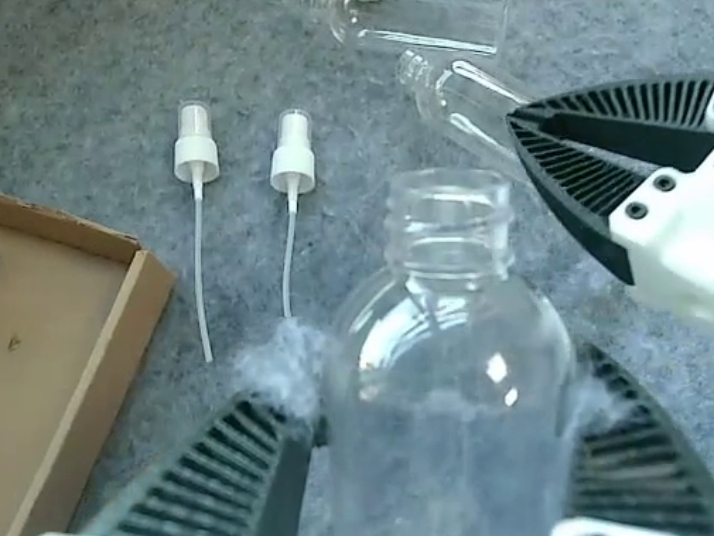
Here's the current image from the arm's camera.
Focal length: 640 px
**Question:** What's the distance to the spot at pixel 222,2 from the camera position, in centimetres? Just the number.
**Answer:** 38.4

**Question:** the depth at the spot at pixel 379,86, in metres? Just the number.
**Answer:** 0.354

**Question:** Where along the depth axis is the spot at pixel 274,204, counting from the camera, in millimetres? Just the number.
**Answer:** 337

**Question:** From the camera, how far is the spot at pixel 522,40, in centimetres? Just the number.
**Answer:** 35.5

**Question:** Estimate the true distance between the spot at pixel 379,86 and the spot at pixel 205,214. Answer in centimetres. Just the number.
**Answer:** 11.8

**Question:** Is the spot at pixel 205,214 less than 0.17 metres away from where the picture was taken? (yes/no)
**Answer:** no

